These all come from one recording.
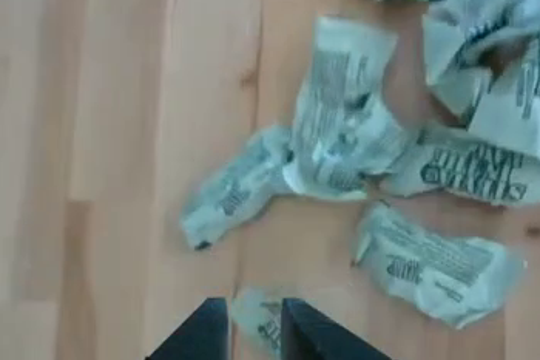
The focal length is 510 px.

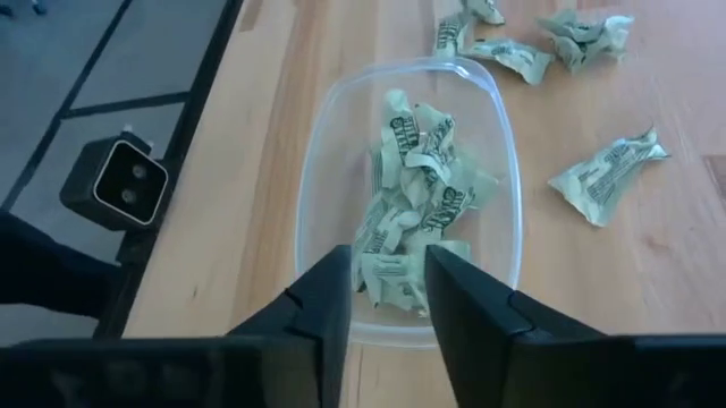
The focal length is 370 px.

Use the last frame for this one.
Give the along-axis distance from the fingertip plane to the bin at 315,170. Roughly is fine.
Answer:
About 5 inches along the axis.
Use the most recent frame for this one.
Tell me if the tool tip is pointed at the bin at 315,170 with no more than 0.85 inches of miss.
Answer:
No
